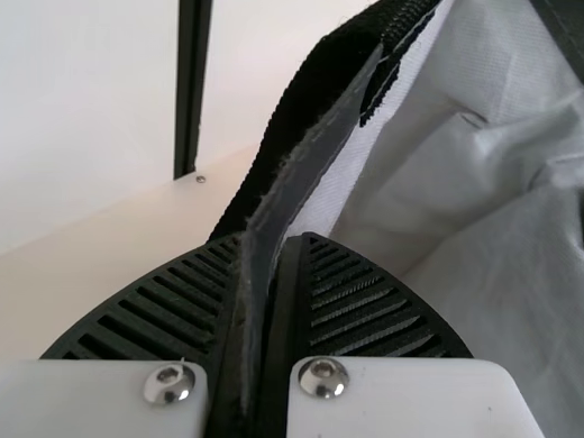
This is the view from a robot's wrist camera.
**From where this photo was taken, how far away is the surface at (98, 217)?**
60.4 centimetres.

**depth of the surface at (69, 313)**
52.0 centimetres.

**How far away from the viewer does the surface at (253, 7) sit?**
53.2 centimetres.

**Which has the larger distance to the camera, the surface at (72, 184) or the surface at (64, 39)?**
The surface at (72, 184).

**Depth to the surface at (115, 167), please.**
56.8 centimetres.

